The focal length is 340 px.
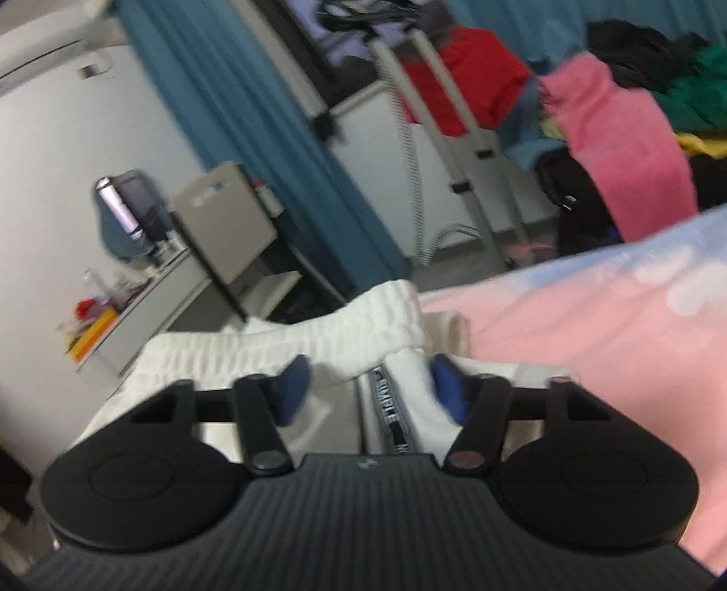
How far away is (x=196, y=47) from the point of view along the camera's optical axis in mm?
1182

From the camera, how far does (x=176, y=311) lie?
3.713 feet

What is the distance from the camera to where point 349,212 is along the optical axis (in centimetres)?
157.2

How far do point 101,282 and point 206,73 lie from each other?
43.93 inches

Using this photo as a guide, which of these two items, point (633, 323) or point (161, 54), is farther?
point (161, 54)

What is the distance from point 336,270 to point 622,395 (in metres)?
1.695

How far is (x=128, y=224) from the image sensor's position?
1.296m

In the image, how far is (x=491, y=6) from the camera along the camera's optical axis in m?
0.765

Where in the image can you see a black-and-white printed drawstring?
(386, 409)

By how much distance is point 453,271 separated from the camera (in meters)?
1.574

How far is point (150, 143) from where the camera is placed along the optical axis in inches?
55.05

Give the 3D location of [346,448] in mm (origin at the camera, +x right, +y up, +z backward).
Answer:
(-8, -57, -107)

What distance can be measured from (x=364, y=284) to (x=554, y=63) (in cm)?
141.2

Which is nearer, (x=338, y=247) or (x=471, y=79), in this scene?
(x=471, y=79)

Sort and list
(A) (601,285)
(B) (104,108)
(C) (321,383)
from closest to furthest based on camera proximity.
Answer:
(C) (321,383), (A) (601,285), (B) (104,108)

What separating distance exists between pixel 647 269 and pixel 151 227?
1780 mm

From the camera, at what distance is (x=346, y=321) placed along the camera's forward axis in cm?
13.7

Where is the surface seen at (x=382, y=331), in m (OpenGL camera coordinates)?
(0.005, -0.018, -0.126)
